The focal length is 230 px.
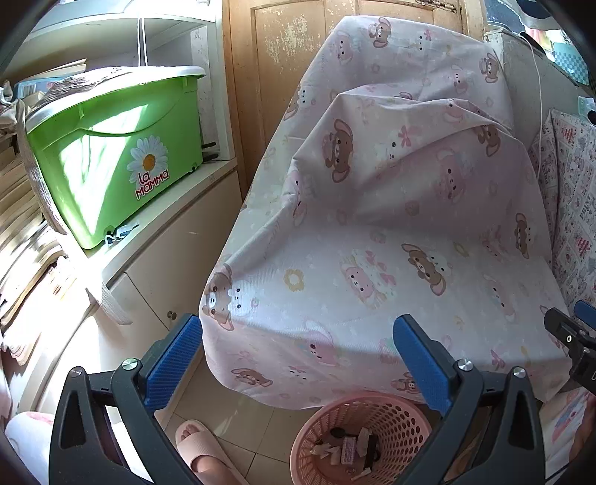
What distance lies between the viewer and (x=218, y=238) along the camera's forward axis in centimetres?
59.3

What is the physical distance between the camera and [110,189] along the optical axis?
293 millimetres

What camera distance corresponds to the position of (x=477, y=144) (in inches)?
8.65

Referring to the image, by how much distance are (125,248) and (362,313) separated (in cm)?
37.3

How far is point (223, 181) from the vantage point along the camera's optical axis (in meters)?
0.57

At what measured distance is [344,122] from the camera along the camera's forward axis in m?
0.31

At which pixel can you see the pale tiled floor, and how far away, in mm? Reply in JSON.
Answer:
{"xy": [238, 421], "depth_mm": 452}

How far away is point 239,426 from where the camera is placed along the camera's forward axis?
44.3 centimetres

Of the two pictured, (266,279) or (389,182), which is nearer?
(266,279)

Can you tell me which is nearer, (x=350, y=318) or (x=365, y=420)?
(x=350, y=318)

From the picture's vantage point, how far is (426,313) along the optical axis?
0.22 metres

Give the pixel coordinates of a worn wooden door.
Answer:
[287,48]

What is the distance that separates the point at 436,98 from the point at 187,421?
93.7 centimetres

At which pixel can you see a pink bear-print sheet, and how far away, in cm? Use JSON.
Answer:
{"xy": [391, 231], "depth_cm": 33.4}

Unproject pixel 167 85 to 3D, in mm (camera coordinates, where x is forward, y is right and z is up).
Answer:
(319, -262, 330)

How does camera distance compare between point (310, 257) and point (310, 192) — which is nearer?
point (310, 257)

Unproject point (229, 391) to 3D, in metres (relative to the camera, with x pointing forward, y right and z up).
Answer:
(0.519, -0.184, -0.387)

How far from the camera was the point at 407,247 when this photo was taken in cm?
30.5

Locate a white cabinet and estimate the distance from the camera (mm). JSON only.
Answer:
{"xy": [175, 253], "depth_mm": 440}

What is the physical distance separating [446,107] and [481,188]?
5.35 inches

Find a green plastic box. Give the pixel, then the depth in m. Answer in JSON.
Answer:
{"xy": [111, 149], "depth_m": 0.266}

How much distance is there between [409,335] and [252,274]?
0.22 m
